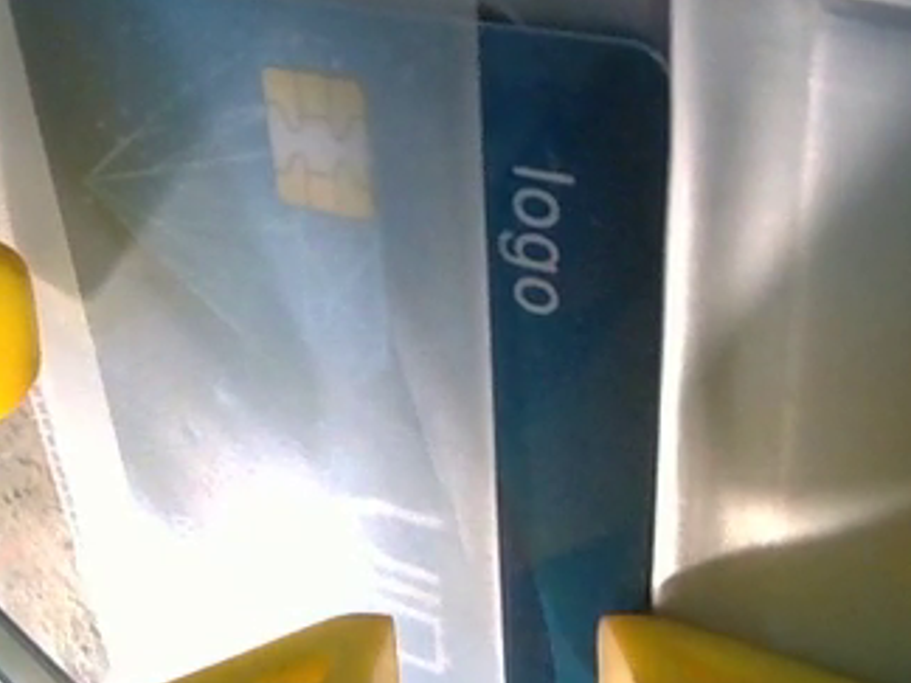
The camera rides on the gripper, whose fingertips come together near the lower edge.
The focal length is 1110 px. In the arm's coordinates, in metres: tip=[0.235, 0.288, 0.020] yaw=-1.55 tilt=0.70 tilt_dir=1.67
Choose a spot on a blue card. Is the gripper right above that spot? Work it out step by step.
Blue card: at (563, 423)
Where the gripper would land: (533, 638)
Gap right in the picture ≈ 0.002 m
Gap up in the picture ≈ 0.024 m
Picture right, in the arm's axes = (cos(yaw), sin(yaw)) = (cos(-1.55), sin(-1.55)) = (0.021, -1.000)
Picture up, in the arm's axes = (-sin(yaw), cos(yaw)) = (1.000, 0.021)
Move = gap right × picture right + gap up × picture up = 0.002 × (0.021, -1.000) + 0.024 × (1.000, 0.021) = (0.024, -0.001) m
New position = tip + move = (0.235, 0.288) + (0.024, -0.001) = (0.259, 0.287) m
Length of the move = √(0.024² + (-0.001)²) = 0.024 m
Lined up (within 0.02 m)? 0.024 ≥ 0.02, so no
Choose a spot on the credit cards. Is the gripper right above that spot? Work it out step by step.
Credit cards: at (243, 338)
Where the gripper would land: (533, 638)
Gap right in the picture ≈ -0.033 m
Gap up in the picture ≈ 0.019 m
Picture right, in the arm's axes = (cos(yaw), sin(yaw)) = (cos(-1.55), sin(-1.55)) = (0.021, -1.000)
Picture up, in the arm's axes = (-sin(yaw), cos(yaw)) = (1.000, 0.021)
Move = gap right × picture right + gap up × picture up = -0.033 × (0.021, -1.000) + 0.019 × (1.000, 0.021) = (0.018, 0.033) m
New position = tip + move = (0.235, 0.288) + (0.018, 0.033) = (0.253, 0.321) m
Length of the move = √(0.018² + 0.033²) = 0.038 m
Lined up (within 0.02 m)? 0.038 ≥ 0.02, so no
